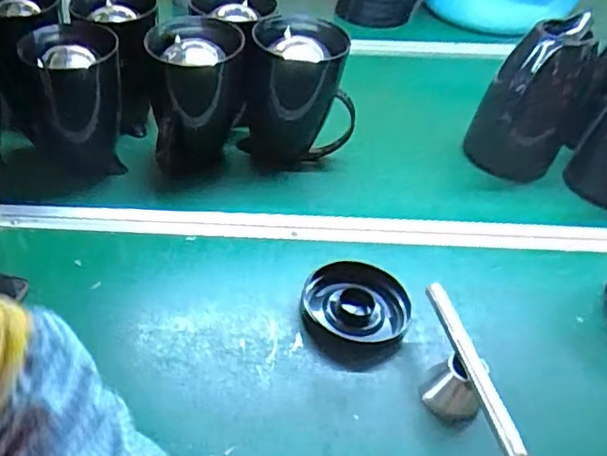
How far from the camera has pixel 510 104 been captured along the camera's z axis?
2.945 ft

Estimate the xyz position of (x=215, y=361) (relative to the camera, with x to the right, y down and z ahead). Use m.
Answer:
(-0.100, 0.149, 0.624)

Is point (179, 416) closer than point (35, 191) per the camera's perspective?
Yes

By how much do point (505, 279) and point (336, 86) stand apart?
0.344m

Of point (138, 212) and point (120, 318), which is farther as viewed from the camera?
point (138, 212)

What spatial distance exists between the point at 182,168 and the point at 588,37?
57.7cm

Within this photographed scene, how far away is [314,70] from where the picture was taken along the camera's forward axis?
2.655 feet

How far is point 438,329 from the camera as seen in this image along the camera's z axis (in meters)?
0.700

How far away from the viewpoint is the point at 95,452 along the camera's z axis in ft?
0.969

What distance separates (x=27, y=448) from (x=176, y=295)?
406mm

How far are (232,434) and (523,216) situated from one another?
1.952 ft

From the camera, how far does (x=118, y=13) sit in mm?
817

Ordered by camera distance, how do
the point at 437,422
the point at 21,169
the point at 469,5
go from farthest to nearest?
the point at 469,5
the point at 21,169
the point at 437,422

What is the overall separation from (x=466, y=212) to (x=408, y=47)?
0.440 m

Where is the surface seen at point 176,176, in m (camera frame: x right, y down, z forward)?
(-0.192, -0.075, 0.836)

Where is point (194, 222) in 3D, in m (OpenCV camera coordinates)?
(-0.152, -0.007, 0.775)

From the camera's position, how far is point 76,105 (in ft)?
2.443

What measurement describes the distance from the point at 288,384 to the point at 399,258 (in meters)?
0.245

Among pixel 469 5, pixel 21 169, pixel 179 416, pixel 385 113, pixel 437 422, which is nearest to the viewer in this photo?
pixel 179 416

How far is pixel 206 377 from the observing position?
1.993ft

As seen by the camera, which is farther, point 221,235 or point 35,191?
point 35,191

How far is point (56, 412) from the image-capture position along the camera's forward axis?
11.30 inches

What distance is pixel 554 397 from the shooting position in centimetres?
69.9
